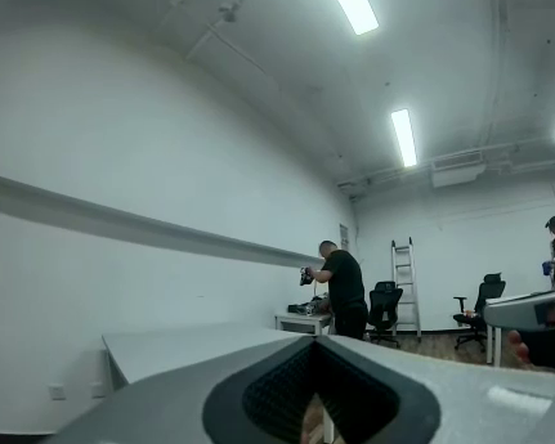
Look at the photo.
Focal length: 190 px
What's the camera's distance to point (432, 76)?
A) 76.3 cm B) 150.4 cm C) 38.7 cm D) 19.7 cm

B

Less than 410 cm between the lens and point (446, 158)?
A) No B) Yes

B

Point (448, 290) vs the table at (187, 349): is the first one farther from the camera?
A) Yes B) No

A

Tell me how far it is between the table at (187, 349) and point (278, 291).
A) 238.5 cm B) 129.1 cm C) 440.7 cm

B

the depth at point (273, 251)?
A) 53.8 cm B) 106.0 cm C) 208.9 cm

C

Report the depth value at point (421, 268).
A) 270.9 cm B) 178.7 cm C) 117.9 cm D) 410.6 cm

A

